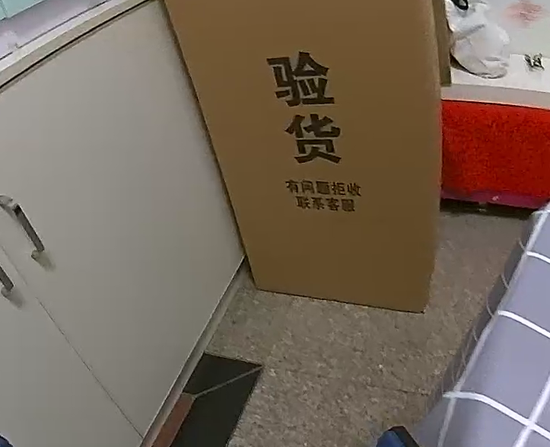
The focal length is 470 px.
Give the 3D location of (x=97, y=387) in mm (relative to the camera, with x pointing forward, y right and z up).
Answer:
(697, -289, -267)

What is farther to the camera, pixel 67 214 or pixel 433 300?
pixel 433 300

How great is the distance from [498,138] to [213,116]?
28.19 inches

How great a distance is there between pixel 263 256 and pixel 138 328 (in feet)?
1.32

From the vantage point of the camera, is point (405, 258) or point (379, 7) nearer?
point (379, 7)

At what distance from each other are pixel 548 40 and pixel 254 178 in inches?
40.61

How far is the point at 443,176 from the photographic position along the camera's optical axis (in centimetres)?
122.4

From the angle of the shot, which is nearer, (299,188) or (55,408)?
(55,408)

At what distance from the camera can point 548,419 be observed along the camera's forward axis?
0.417ft

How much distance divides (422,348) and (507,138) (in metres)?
0.57

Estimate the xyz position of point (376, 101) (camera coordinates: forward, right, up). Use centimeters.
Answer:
(78.8, 17.9, 21.4)

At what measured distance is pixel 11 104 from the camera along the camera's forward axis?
20.60 inches

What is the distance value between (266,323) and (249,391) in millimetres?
192

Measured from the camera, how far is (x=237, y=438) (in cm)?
87.7

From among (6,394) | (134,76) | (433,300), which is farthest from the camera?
(433,300)

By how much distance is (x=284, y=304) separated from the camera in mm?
1145

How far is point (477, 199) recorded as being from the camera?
123.5 cm

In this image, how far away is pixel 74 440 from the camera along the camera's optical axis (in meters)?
0.64

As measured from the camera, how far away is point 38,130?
22.37 inches

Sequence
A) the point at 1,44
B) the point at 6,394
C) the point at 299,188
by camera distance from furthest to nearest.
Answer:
the point at 299,188 > the point at 1,44 > the point at 6,394

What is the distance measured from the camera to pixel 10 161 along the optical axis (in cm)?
52.8

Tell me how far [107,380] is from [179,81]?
1.881 ft

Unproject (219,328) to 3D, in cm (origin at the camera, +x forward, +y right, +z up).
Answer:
(111.7, -13.4, -25.5)
